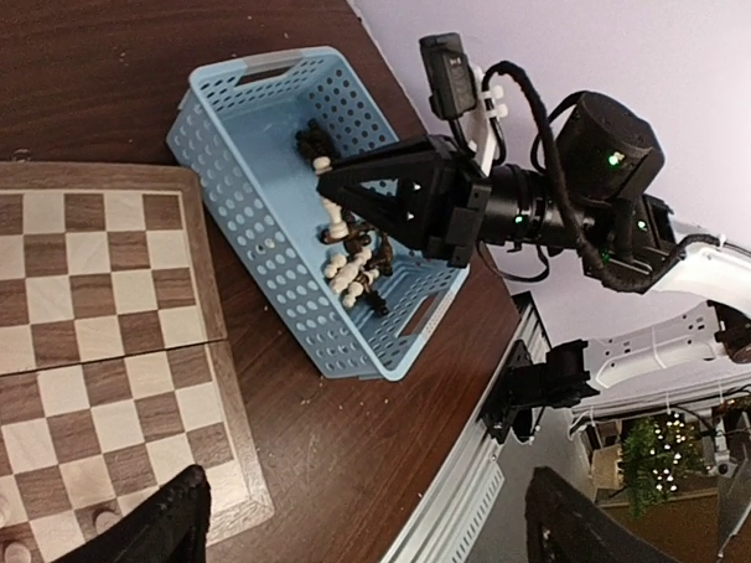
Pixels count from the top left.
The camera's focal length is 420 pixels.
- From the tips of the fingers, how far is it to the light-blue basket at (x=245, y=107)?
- 39.8 centimeters
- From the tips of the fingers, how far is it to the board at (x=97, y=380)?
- 21.6 centimeters
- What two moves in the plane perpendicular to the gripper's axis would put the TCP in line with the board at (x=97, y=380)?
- left by 17.3 centimeters and down by 6.4 centimeters
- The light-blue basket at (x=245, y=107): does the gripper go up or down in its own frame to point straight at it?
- up
